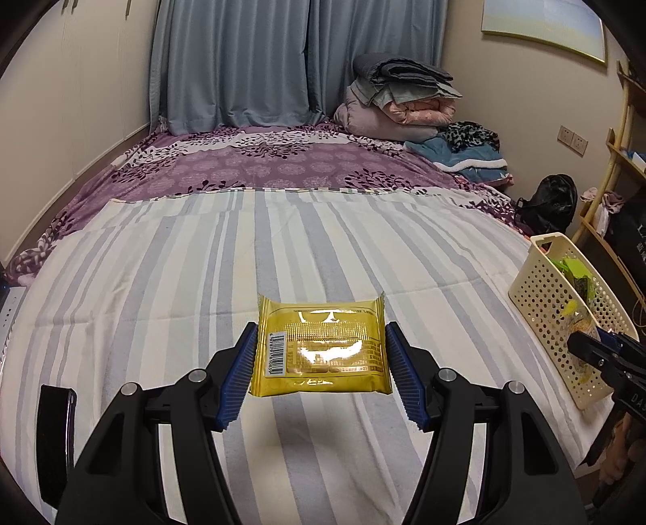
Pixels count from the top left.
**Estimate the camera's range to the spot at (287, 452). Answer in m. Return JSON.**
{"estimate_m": 0.164}

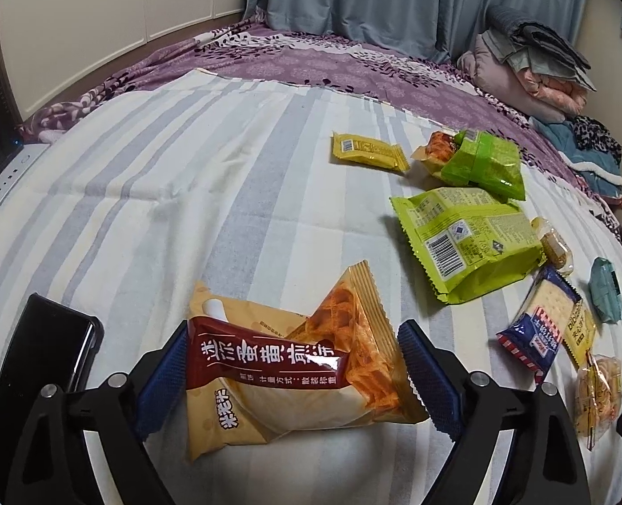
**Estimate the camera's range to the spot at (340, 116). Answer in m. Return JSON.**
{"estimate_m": 0.320}

